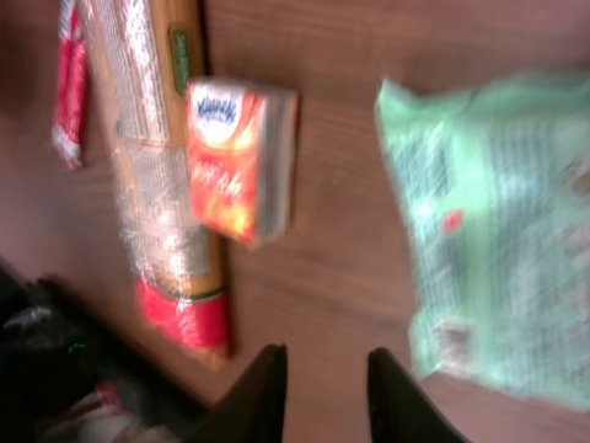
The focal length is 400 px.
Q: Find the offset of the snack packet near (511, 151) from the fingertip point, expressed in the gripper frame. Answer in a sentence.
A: Relative to the jaws and in their own frame, the snack packet near (511, 151) is 5.7 cm right, 3.9 cm up and 5.1 cm forward.
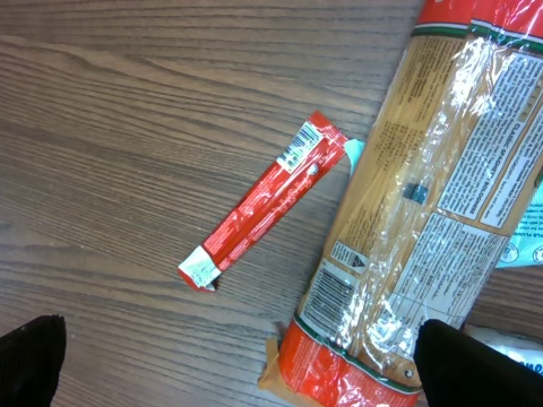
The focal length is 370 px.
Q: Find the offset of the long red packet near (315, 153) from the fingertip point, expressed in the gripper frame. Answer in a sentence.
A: Relative to the jaws and in their own frame, the long red packet is 4.6 cm right, 0.1 cm up and 16.0 cm forward.
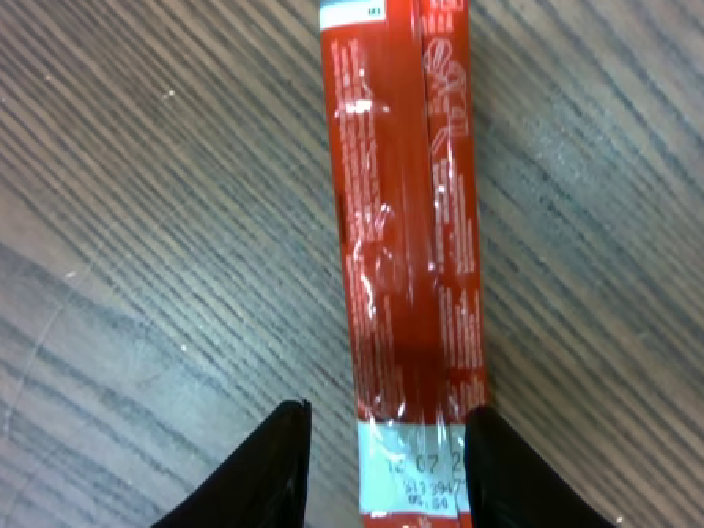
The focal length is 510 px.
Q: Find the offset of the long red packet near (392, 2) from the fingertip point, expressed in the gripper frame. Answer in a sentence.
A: Relative to the jaws and in their own frame, the long red packet is 0.0 cm right, 7.2 cm up and 3.4 cm forward.
